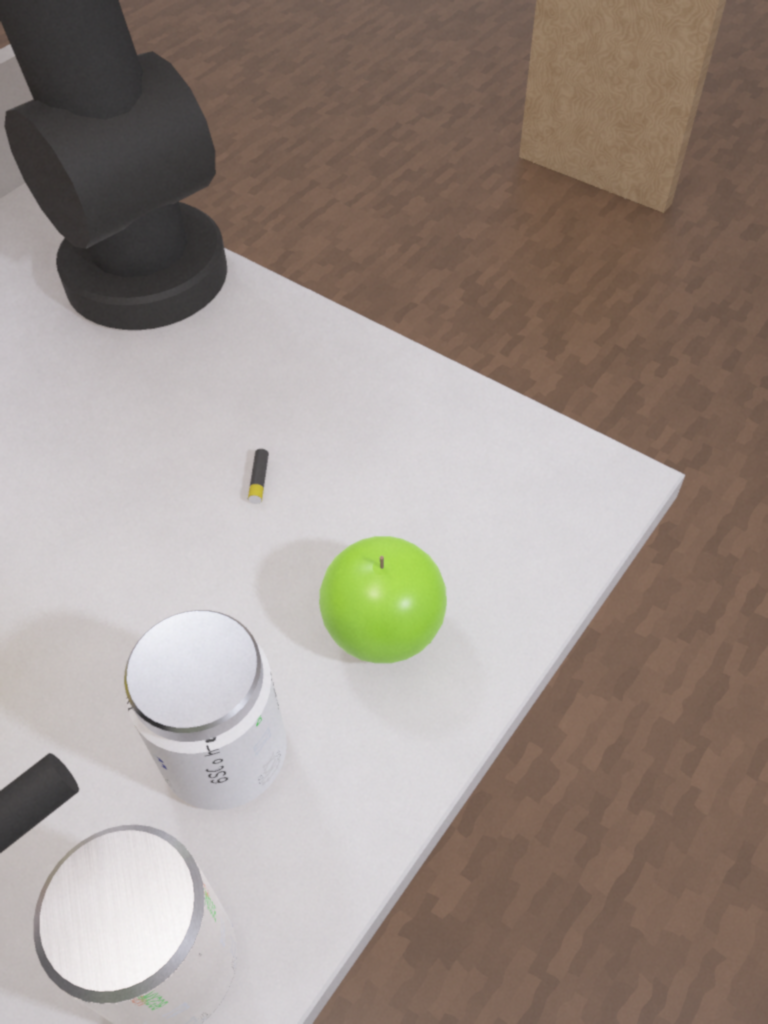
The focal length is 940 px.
how far past the can at pixel column 135, row 929 is the battery at pixel column 258, row 476, depth-wise
A: 58cm
B: 27cm
C: 122cm
Answer: B: 27cm
What depth does the camera see the jar at pixel column 206, row 708 at?
A: 29cm
B: 75cm
C: 46cm
Answer: C: 46cm
How much further from the camera does point column 117, row 308 appear to be than point column 574, row 529?
A: 10cm
B: 19cm
Answer: A: 10cm
